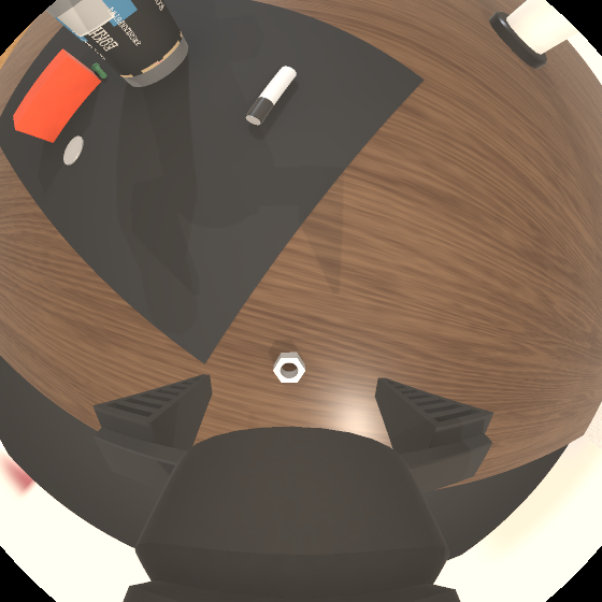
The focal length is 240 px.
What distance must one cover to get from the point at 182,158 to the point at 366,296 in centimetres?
13.7

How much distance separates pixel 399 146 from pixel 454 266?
8.3 centimetres

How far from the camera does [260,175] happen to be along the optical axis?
11.9 centimetres

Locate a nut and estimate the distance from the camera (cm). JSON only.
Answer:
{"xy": [291, 374], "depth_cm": 13.9}

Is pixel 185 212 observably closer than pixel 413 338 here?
Yes

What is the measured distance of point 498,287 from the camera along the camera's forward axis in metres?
0.14

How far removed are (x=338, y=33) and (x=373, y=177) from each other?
0.13 m

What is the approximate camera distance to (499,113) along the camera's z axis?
10.8 cm

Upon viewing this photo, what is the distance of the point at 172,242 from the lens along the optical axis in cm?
12.4

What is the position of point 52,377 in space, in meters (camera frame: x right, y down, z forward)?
(-0.254, 0.078, 0.142)

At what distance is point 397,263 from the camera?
0.13 metres

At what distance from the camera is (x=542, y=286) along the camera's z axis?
0.14m

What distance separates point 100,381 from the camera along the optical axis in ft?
0.47

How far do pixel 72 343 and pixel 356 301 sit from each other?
0.23 metres

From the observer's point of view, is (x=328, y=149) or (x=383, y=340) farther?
(x=383, y=340)

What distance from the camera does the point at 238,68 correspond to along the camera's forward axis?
10.1 cm

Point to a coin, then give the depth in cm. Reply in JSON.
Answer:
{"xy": [74, 152], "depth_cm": 10.2}

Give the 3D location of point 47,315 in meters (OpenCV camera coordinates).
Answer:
(-0.226, 0.013, 0.130)

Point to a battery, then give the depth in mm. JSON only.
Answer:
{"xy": [270, 96], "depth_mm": 100}
